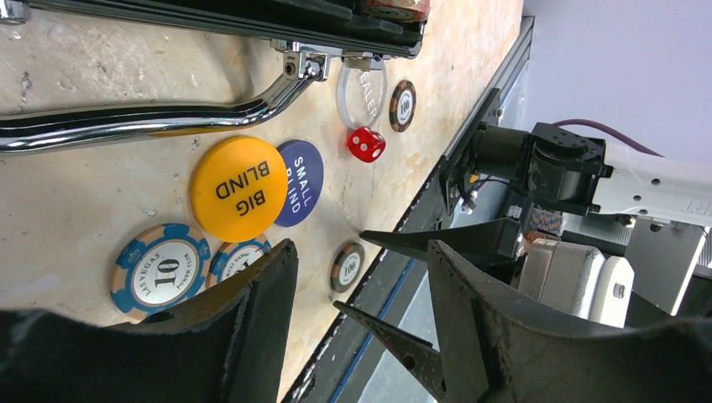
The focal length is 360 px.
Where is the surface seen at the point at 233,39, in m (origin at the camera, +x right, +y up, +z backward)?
(-0.052, 0.065, -0.145)

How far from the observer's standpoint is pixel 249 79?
0.16 metres

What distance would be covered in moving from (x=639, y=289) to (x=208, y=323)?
3.991 feet

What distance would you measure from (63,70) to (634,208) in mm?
458

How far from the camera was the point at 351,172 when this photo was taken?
25.0cm

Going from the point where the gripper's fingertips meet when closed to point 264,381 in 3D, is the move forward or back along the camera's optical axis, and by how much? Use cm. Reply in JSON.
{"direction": "back", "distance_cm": 5.0}

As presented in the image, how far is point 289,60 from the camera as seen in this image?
137mm

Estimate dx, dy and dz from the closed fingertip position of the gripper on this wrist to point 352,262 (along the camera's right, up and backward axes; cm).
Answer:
(-0.7, -2.8, -13.2)

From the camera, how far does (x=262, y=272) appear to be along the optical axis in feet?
0.34

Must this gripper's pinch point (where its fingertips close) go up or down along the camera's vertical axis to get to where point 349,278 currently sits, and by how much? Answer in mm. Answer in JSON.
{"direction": "down", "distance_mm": 41}

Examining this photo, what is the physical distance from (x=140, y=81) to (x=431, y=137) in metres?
0.28

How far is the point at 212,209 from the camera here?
0.15 meters

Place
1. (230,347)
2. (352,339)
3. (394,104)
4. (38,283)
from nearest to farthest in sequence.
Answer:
(230,347) → (38,283) → (394,104) → (352,339)

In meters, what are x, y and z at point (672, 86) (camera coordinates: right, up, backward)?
(0.493, 0.184, -0.570)

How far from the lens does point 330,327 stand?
0.926 ft

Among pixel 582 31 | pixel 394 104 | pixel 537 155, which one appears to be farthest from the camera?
pixel 582 31

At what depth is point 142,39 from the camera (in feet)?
0.38

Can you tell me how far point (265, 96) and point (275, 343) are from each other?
0.10 m

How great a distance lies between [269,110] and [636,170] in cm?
37.8

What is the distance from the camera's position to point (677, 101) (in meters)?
0.58

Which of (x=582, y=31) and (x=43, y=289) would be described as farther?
(x=582, y=31)

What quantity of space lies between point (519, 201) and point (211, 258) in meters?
0.70

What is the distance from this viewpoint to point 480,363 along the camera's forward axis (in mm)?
83

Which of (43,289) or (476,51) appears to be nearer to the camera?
(43,289)

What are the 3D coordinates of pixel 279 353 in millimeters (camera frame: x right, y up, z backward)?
(-27, -49, -117)

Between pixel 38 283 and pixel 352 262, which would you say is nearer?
pixel 38 283

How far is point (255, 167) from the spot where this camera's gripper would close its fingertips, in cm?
6.1
